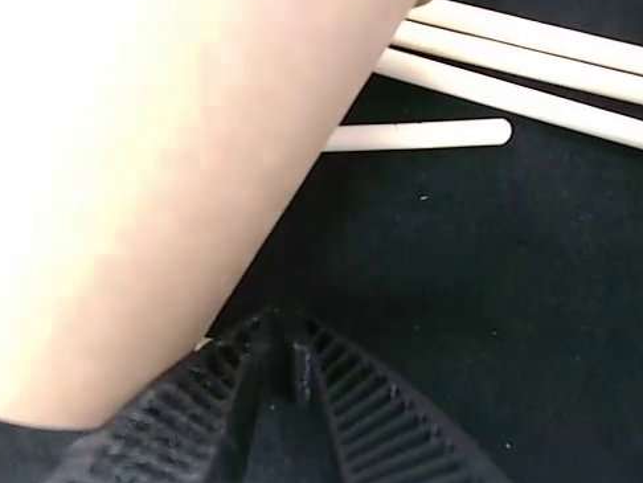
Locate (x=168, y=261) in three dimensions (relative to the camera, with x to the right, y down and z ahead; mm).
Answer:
(-25, 3, 100)

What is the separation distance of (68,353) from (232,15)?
6.0 centimetres

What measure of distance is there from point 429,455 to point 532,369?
59mm

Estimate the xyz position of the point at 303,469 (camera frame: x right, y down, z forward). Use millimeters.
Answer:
(-4, 54, 142)

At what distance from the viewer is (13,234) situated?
0.092 meters

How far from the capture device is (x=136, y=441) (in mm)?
94

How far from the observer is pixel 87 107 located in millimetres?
87

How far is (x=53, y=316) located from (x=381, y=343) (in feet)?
0.245

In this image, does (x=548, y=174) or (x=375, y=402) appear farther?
(x=548, y=174)

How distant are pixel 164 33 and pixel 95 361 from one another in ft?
0.176

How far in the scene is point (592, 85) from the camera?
14.1cm

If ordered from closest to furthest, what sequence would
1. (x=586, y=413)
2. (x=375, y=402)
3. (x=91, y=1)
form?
(x=91, y=1)
(x=375, y=402)
(x=586, y=413)

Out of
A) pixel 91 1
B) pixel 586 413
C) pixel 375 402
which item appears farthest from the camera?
pixel 586 413

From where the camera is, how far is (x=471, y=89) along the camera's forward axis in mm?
142

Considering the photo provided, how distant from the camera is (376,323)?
144mm

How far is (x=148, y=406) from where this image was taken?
0.326ft

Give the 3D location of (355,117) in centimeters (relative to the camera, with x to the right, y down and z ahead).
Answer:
(0.8, -3.0, 14.5)

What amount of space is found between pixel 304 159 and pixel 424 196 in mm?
46

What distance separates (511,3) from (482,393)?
9.3 cm

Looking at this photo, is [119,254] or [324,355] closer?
[119,254]

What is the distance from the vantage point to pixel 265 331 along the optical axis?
4.90 inches

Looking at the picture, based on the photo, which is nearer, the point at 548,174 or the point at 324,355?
the point at 324,355

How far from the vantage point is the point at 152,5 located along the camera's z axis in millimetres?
83
